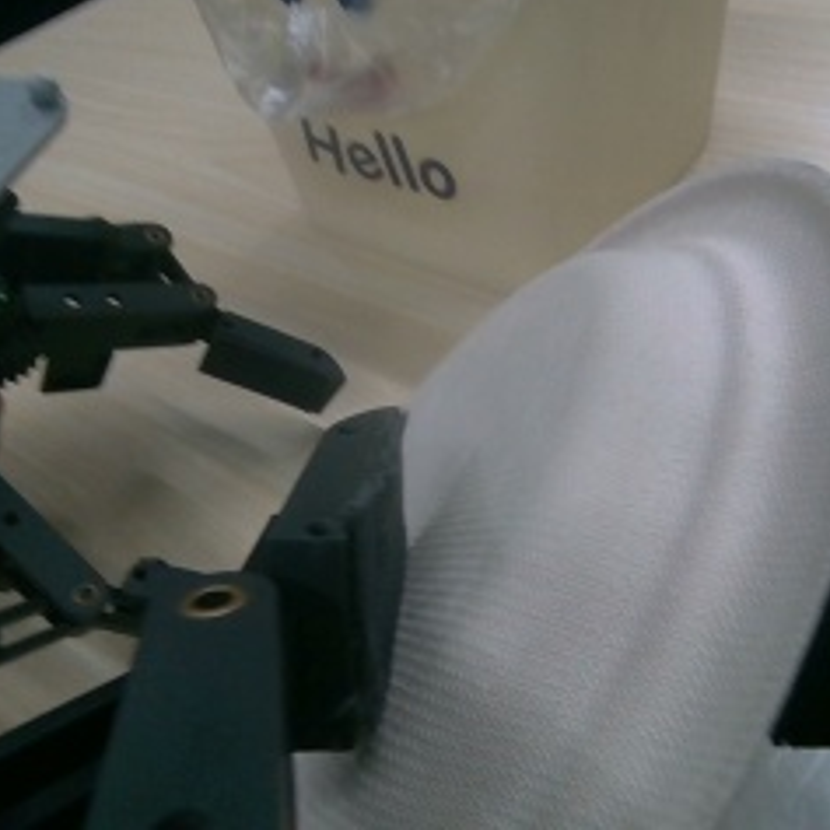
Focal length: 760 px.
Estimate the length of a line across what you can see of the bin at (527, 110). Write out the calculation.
Real span ~ 16.9 cm
Opposite edges: (274, 138), (705, 138)
Span in the image = 705 - 274 = 431 px
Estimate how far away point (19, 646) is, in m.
0.161
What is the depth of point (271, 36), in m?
0.229
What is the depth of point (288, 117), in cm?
22.7
